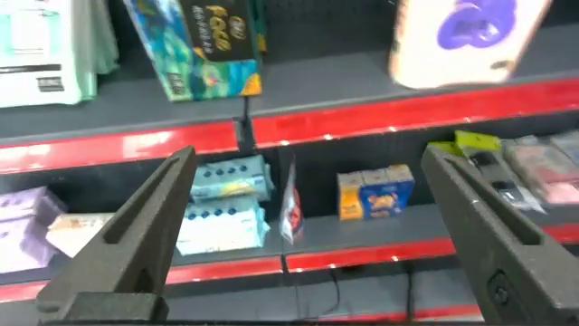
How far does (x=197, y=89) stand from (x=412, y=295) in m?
0.962

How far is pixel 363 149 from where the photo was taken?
0.791 metres

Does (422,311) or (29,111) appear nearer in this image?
(29,111)

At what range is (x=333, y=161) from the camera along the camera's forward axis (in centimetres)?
81.0

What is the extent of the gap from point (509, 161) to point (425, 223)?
1.055ft

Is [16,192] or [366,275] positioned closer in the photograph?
[16,192]

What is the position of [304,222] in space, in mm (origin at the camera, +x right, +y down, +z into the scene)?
(42, 141, 758)

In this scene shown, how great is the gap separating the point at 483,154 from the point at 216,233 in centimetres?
70.5

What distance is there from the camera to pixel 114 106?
442 millimetres

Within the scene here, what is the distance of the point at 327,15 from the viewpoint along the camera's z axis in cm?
59.4

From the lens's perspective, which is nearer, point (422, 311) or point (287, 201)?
point (287, 201)

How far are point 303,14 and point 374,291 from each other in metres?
0.869

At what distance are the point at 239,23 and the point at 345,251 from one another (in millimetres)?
531

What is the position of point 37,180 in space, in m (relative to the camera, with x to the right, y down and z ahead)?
(-0.674, 0.037, 0.799)

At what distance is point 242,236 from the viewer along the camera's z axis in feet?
2.203

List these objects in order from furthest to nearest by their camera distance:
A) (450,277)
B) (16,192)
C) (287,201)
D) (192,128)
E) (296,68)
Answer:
1. (450,277)
2. (16,192)
3. (287,201)
4. (296,68)
5. (192,128)

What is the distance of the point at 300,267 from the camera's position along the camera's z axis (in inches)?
27.64

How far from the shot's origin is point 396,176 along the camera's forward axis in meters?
0.645

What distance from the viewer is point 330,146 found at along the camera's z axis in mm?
780

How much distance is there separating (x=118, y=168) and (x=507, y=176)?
1.001 metres

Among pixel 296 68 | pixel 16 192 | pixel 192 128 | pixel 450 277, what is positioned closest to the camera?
pixel 192 128

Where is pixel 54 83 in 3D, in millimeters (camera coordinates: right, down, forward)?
(-347, -124, 442)

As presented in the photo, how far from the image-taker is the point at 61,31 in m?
0.441
